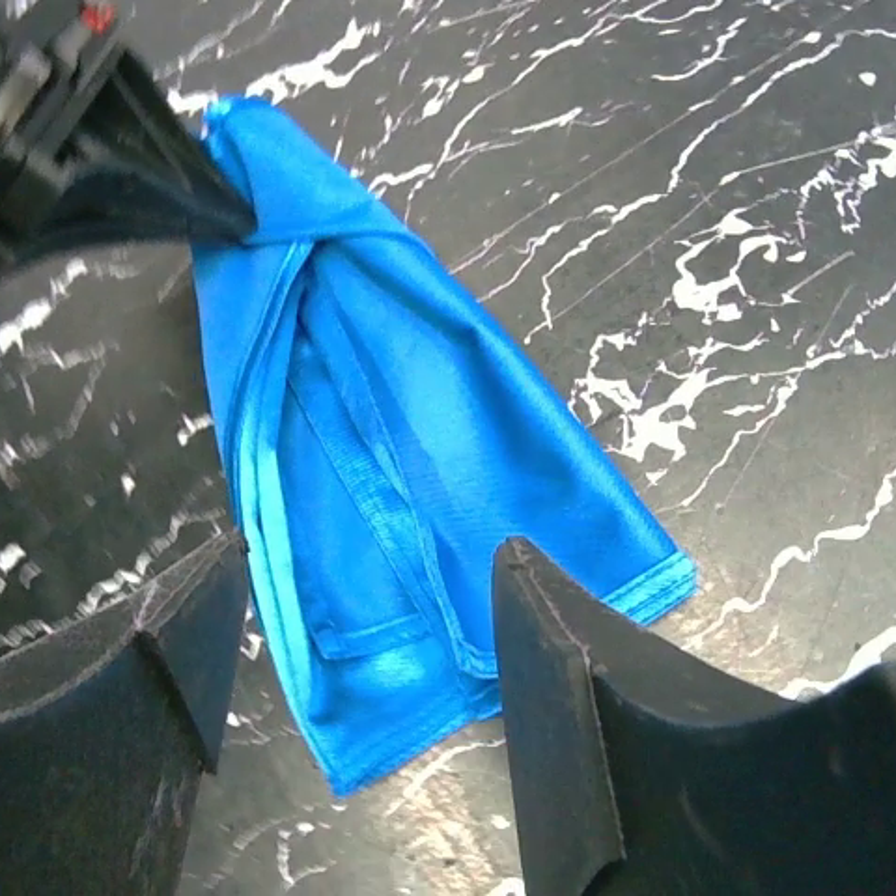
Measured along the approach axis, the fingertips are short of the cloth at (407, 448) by 4 in.
